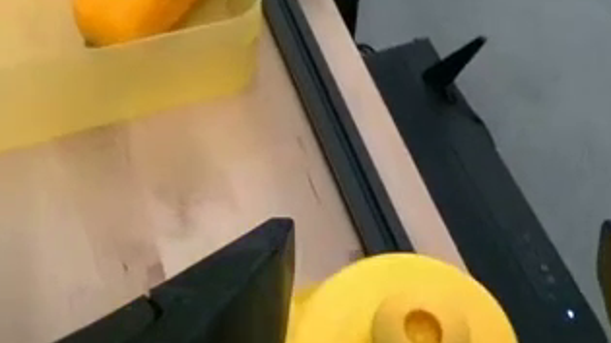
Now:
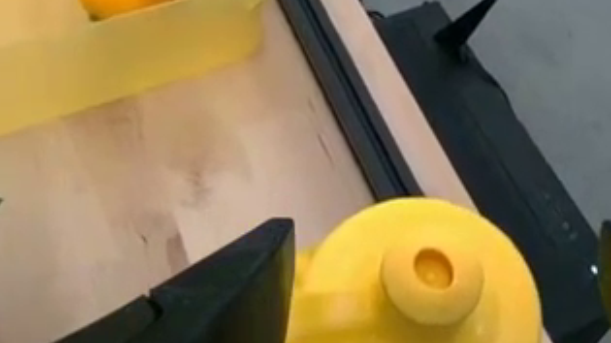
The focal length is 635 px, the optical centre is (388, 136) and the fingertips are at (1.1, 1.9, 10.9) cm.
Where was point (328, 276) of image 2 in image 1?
[318, 327]
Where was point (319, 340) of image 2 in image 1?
out of view
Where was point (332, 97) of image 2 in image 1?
[321, 134]
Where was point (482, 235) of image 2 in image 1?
[470, 297]
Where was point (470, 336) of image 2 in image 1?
out of view
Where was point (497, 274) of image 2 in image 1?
[483, 338]
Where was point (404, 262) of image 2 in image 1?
[394, 321]
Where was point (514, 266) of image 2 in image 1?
[500, 331]
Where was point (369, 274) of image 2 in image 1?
[359, 330]
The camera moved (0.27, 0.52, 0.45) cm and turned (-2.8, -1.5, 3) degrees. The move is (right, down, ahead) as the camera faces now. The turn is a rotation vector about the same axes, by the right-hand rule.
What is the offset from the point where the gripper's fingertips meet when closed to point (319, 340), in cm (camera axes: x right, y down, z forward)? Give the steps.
In image 1: out of view, so can't triangulate
Depth by eye ≈ 11.2 cm
Right of the camera = (x − centre x) × depth / focal length = (319 − 388) × 11.2 / 635 = -1.2 cm
Down from the camera = (y − centre y) × depth / focal length = (340 − 136) × 11.2 / 635 = 3.6 cm
From the fingertips = (right, down, depth) − fingertips = (-1.2, 3.6, 11.2) − (1.1, 1.9, 10.9) = (-2.3, 1.7, 0.3) cm
Is that point where the fingertips would close? maybe
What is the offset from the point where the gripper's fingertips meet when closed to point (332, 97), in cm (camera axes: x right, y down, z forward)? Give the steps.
In image 1: (321, 134)
Lens distortion: small
Corrected for the turn = (321, 134) rotated by (2.8, 1.5, -3) degrees = (337, 106)
Parallax in y = 106 − 97 = 9 px, too small to triangulate
Depth by eye ≈ 34.5 cm
Right of the camera = (x − centre x) × depth / focal length = (332 − 388) × 34.5 / 635 = -3.0 cm
Down from the camera = (y − centre y) × depth / focal length = (97 − 136) × 34.5 / 635 = -2.1 cm
From the fingertips = (right, down, depth) − fingertips = (-3.0, -2.1, 34.5) − (1.1, 1.9, 10.9) = (-4.1, -4.0, 23.6) cm
Is that point where the fingertips would close? no
